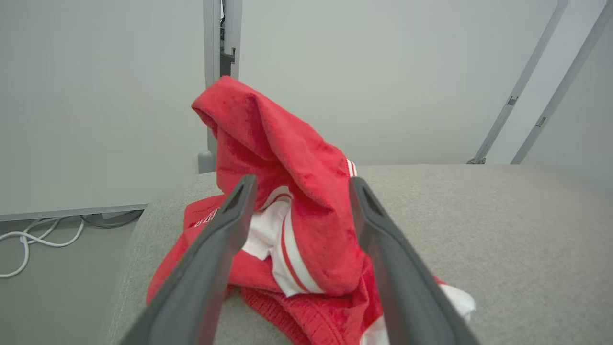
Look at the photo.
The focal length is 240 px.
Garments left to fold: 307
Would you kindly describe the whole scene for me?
A crumpled red and white piece of clothing sits on a speckled grey surface, with two blurry gripper fingers in front of it. Pale grey panels stand behind it, and a white cable lies on the left.
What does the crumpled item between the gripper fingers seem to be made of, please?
Soft fabric
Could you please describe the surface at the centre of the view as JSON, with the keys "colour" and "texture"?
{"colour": "light grey", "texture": "finely speckled"}
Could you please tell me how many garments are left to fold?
There are 307 garments left to fold.
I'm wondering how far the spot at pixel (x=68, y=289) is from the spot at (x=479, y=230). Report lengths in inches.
31.3
